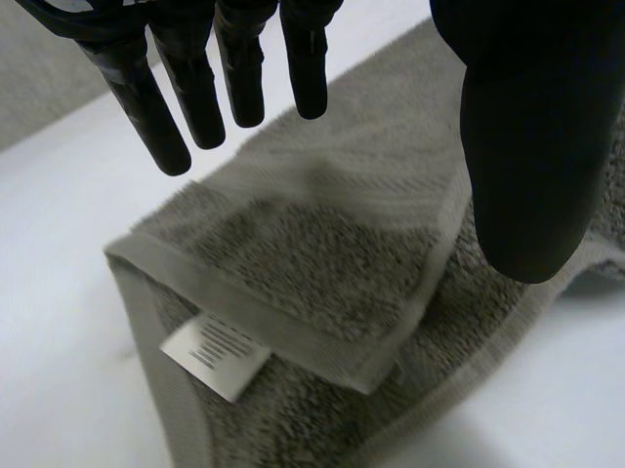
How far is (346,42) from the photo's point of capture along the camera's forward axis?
1.338 feet

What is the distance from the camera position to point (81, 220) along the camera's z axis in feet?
1.220

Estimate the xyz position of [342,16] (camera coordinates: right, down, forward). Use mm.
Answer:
(35, -267, 458)

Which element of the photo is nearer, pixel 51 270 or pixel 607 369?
pixel 607 369

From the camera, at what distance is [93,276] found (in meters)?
0.302

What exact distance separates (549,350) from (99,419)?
9.23 inches

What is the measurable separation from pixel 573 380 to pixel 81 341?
28.2 cm

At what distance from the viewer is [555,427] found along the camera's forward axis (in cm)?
14.7

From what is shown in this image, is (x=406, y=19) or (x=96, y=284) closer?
(x=96, y=284)

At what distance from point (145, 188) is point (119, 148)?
0.126 m

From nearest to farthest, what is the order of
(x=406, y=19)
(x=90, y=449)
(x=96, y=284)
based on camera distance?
(x=90, y=449) → (x=96, y=284) → (x=406, y=19)

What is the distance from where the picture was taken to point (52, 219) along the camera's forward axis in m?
0.391

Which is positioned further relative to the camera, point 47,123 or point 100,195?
point 47,123

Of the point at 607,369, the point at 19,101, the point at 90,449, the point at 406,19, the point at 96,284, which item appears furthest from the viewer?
the point at 19,101

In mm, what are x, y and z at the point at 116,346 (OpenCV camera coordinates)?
(-127, 71, 246)

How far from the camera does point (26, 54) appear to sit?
55.3cm

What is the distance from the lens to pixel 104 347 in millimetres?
248

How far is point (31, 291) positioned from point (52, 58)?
43.6 cm

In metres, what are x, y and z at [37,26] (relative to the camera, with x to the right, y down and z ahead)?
(-0.396, -0.303, 0.546)

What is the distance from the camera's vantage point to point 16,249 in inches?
14.63

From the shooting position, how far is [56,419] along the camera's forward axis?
222mm

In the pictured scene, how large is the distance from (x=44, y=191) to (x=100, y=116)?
0.563 ft

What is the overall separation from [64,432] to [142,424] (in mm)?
50
